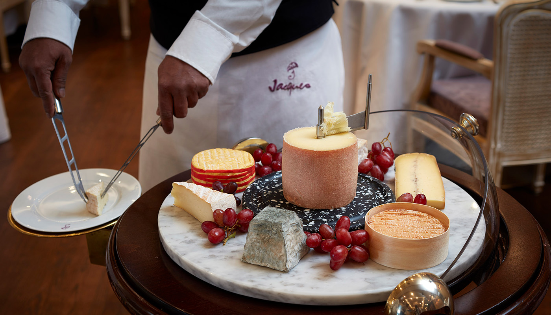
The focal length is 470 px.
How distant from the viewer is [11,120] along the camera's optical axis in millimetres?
3457

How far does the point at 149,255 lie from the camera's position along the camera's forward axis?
2.39ft

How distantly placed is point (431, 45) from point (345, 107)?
0.60 meters

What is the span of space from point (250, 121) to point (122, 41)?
4.87 metres

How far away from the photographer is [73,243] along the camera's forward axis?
6.91 ft

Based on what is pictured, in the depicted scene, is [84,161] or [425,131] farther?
[84,161]

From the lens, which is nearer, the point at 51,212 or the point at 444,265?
the point at 444,265

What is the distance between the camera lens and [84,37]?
18.9ft

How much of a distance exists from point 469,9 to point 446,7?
4.0 inches

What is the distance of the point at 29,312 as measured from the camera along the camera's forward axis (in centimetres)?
169

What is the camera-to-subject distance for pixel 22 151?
2977 mm

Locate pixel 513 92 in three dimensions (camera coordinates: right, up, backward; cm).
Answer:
(90, 25, -179)

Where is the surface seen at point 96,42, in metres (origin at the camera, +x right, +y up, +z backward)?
(-2.12, 1.37, -5.60)

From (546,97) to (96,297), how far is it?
186 cm

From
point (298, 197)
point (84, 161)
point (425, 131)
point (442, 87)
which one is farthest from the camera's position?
point (84, 161)

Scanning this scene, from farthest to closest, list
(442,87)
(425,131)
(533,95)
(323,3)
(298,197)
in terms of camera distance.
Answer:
1. (442,87)
2. (533,95)
3. (323,3)
4. (425,131)
5. (298,197)

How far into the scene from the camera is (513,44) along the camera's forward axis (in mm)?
1702

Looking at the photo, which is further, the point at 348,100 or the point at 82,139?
the point at 82,139

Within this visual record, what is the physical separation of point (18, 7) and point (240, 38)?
16.9 ft

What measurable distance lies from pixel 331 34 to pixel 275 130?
0.31m

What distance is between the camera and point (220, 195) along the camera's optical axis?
0.78 m

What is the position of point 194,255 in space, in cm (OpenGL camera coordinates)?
(-12, -14, -69)

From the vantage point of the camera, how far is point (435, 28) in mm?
2279
